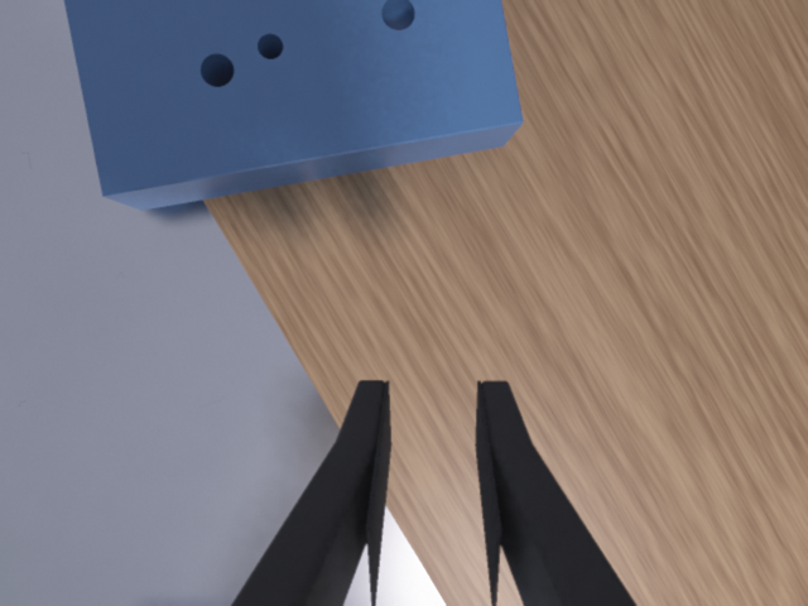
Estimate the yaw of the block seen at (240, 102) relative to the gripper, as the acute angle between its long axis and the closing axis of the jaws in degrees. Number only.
10

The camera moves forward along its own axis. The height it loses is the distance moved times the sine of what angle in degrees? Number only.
87

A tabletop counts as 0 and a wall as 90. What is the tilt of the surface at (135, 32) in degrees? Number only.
0

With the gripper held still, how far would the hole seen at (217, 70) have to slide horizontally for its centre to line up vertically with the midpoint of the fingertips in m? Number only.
0.11

